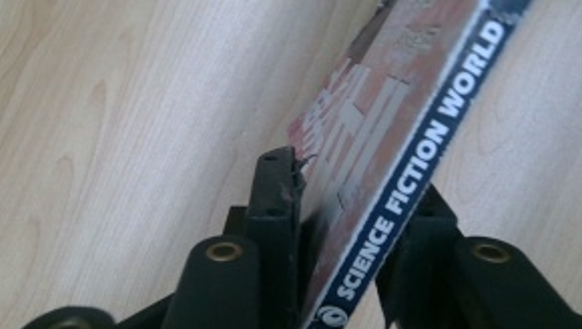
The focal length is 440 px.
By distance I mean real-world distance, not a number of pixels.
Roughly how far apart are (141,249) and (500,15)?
0.238 metres

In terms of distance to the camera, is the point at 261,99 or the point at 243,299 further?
the point at 261,99

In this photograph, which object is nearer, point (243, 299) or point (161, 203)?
point (243, 299)

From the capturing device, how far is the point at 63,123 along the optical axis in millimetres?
266

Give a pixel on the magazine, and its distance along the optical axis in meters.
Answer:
[424,89], 0.069 meters

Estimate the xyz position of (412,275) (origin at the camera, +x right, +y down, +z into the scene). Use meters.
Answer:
(0.023, 0.021, 0.082)

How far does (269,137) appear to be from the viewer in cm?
25.6

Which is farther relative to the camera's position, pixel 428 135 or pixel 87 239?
pixel 87 239

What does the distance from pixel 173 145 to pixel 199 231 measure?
2.11 inches

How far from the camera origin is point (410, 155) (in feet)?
0.223

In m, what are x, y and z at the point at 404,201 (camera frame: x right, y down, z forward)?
(0.018, 0.006, 0.070)

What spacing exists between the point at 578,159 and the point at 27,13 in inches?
13.47

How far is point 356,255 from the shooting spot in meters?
0.072

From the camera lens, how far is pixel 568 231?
0.240 metres

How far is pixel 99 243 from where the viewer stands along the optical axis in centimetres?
25.9

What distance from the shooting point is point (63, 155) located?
264mm

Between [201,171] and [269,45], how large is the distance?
0.280 ft

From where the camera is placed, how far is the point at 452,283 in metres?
0.075
